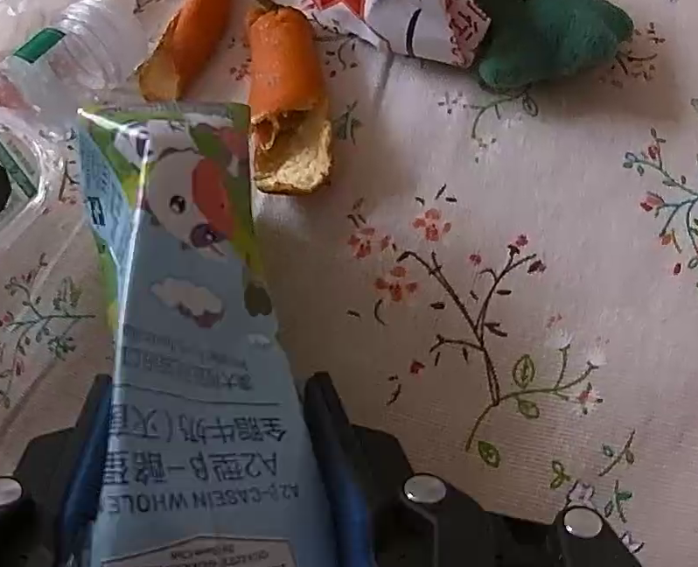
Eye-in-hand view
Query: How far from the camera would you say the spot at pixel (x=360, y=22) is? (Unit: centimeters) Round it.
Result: 16 centimeters
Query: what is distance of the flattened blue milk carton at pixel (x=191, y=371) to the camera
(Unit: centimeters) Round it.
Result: 9 centimeters
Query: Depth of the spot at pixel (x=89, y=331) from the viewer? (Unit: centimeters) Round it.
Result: 15 centimeters
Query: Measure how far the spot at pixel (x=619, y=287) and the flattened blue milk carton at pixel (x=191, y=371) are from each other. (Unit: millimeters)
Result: 109 millimeters
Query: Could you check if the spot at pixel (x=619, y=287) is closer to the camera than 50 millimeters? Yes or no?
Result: No
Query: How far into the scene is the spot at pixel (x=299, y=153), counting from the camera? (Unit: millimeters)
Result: 155 millimeters
